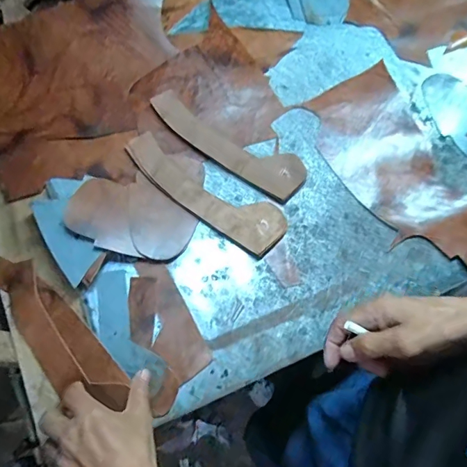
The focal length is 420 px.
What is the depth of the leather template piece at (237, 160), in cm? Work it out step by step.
Edge pixels: (153, 96), (300, 187)
Physical size ≈ 23.2 cm
Size in pixels = sqrt((300 - 153)^2 + (187 - 96)^2) = 173 px
Distance = focal length * physical size / size in pixels = 420 * 23.2 / 173 = 56.3 cm
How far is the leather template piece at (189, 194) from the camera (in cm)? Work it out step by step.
Edge pixels: (130, 141), (279, 240)
Physical size ≈ 23.2 cm
Size in pixels = sqrt((279 - 130)^2 + (240 - 141)^2) = 179 px
Distance = focal length * physical size / size in pixels = 420 * 23.2 / 179 = 54.4 cm
